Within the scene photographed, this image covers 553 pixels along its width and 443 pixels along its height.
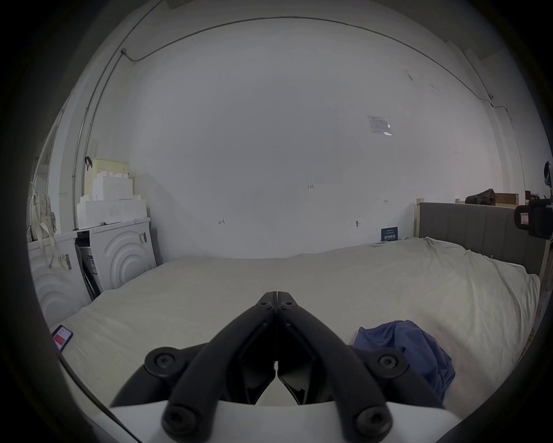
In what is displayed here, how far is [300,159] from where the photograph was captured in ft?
3.52

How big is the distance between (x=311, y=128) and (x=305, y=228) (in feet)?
2.39

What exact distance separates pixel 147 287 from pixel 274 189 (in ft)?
3.17

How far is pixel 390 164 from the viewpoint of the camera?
3.468 ft

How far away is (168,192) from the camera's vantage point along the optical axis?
111.5 cm

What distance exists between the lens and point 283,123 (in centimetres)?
104.3

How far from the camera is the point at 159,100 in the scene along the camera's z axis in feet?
3.30

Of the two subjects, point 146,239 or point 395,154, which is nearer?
point 146,239

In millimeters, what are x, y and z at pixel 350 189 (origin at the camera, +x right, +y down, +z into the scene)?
(526, -235, 1088)

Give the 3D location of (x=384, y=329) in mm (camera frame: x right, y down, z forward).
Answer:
(290, 290, 314)

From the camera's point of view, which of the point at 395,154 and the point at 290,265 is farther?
the point at 395,154

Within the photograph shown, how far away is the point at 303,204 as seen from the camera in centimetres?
110.4

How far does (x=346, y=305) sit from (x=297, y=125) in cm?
113.4

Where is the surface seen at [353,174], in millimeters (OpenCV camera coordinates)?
(555, -347, 1075)

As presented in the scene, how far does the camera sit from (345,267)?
30.22 inches

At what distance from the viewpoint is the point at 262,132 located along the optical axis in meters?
1.05

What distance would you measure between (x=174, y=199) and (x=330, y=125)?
52.00 inches

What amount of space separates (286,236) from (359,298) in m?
0.70

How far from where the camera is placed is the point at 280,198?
1104mm

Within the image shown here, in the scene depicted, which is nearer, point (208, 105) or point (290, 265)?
point (290, 265)

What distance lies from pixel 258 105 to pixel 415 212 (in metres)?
1.54
